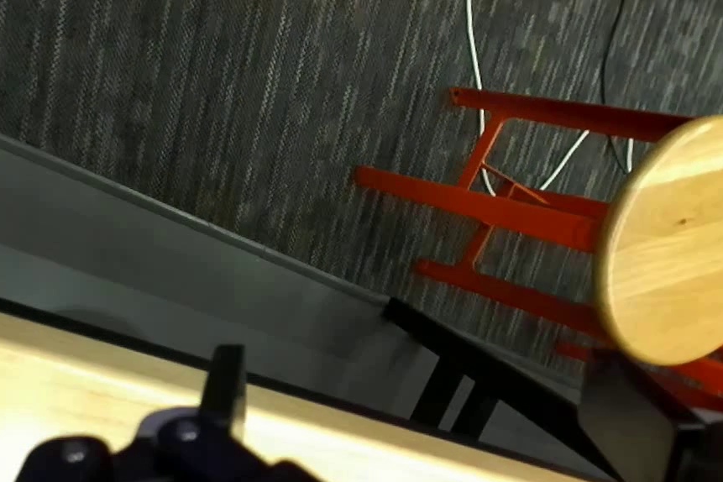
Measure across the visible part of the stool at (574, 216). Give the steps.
Physical size ≈ 34.5 cm
Opposite edges: (563, 324), (586, 104)
Size in pixels = √((586 - 563)² + (324 - 104)²) = 221 px
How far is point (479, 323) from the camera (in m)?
1.513
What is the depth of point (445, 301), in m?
1.468
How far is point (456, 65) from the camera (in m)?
1.305
